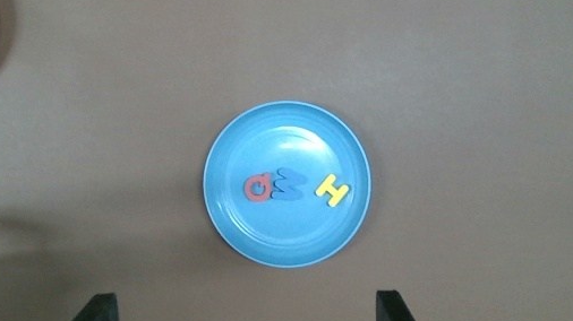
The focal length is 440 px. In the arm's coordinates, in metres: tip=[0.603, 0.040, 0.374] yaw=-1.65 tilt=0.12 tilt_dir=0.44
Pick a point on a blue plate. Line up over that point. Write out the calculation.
Blue plate: pixel (287, 167)
Where the gripper would land: (284, 184)
Gap right in the picture ≈ 0.002 m
Gap up in the picture ≈ 0.020 m
Picture right, in the arm's axes = (cos(yaw), sin(yaw)) = (cos(-1.65), sin(-1.65)) = (-0.079, -0.997)
Picture up, in the arm's axes = (-sin(yaw), cos(yaw)) = (0.997, -0.079)
Move = gap right · picture right + gap up · picture up = 0.002 · (-0.079, -0.997) + 0.020 · (0.997, -0.079) = (0.020, -0.004) m
Goal = tip + move = (0.603, 0.040) + (0.020, -0.004) = (0.623, 0.036) m
Length of the move = √(0.020² + (-0.004)²) = 0.02040 m
Already lined up (within 0.02 m)? 0.02040 ≥ 0.02, so no
